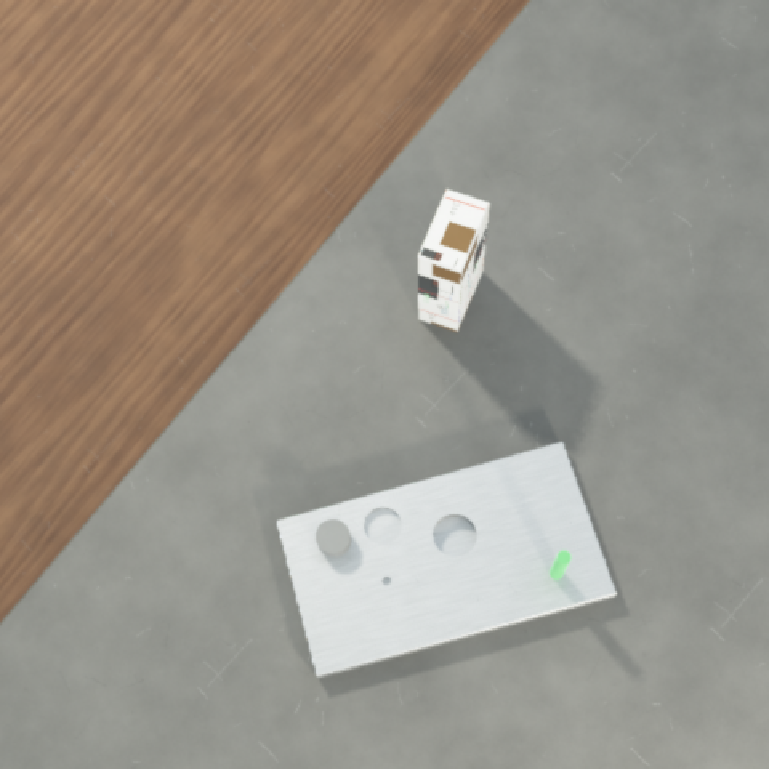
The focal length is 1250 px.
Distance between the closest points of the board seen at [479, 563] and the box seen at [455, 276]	9.3 centimetres
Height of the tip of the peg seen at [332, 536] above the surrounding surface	1.1 centimetres
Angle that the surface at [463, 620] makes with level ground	0°
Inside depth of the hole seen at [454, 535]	0.9 centimetres
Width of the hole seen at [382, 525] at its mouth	2.3 centimetres
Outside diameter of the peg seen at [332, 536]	2.1 centimetres
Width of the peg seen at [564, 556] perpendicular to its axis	0.8 centimetres
